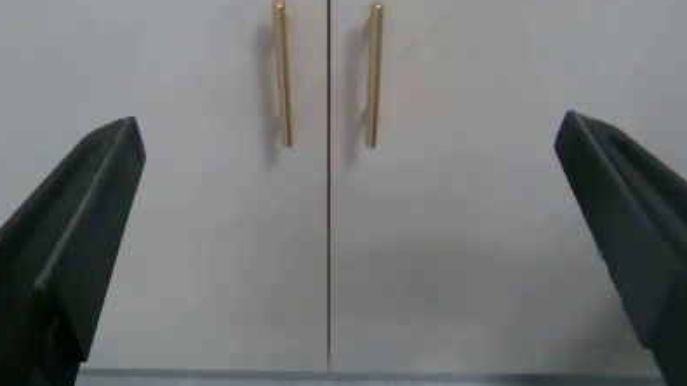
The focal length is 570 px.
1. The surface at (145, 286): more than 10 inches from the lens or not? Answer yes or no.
Yes
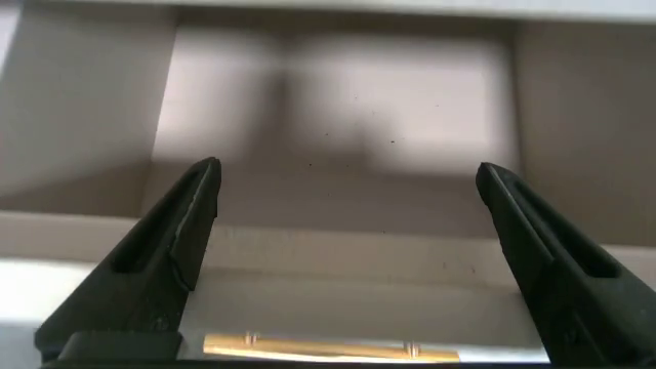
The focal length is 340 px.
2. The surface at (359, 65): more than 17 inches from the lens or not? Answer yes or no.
No
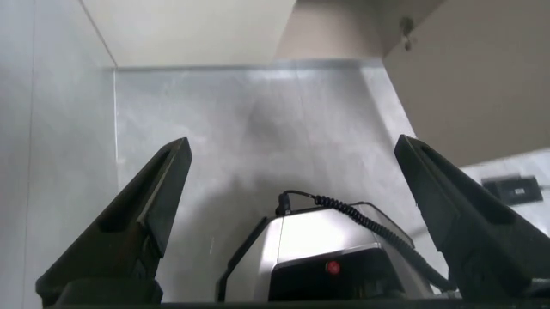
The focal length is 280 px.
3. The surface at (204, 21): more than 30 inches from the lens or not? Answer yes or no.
No
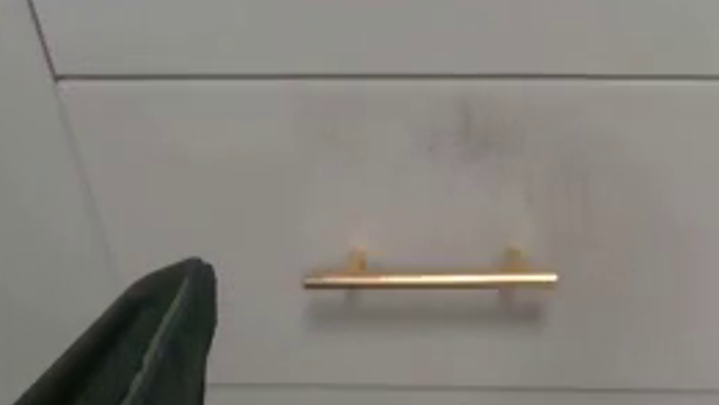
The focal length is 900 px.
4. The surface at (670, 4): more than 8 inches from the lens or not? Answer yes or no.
Yes
